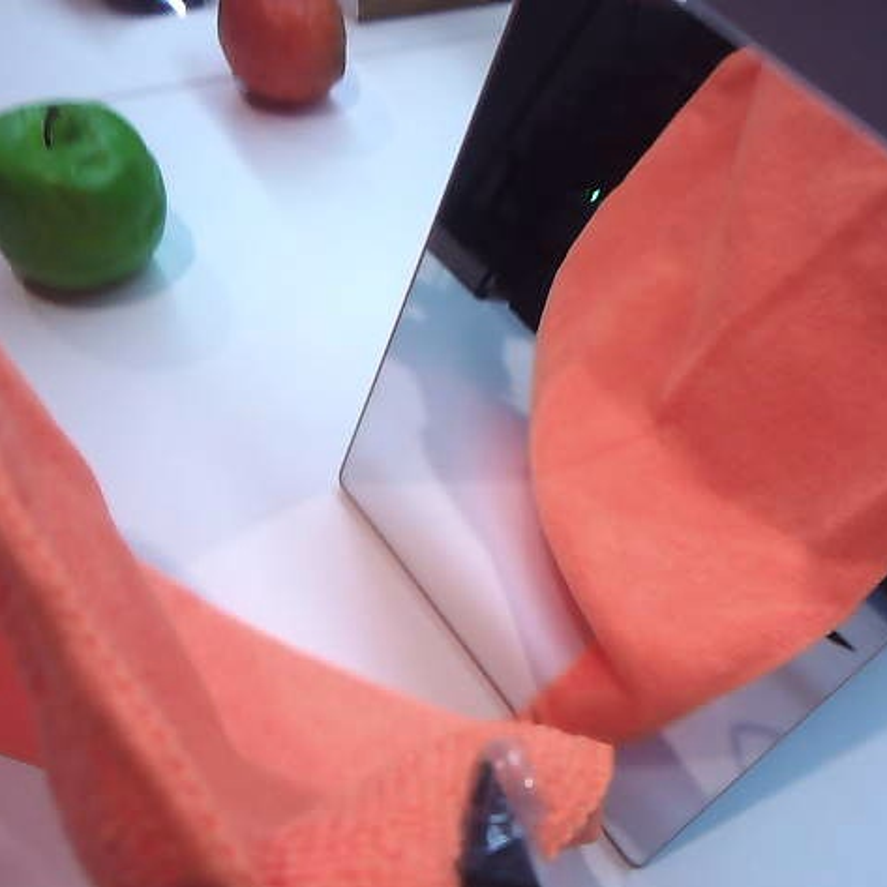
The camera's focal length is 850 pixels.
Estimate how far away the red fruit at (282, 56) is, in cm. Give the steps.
Physical span ≈ 6.8 cm
Endpoints: (225, 56), (345, 56)
Apparent span = 345 - 225 = 120 px
Depth = focal length × physical span / apparent span = 850 × 6.8 / 120 = 48.2 cm
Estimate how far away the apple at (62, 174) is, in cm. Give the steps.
Physical span ≈ 8.4 cm
Endpoints: (48, 101), (87, 292)
Apparent span = √((87 - 48)² + (292 - 101)²) = 195 px
Depth = focal length × physical span / apparent span = 850 × 8.4 / 195 = 36.6 cm
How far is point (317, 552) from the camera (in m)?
0.355
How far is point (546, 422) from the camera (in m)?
0.265
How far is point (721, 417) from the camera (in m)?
0.226
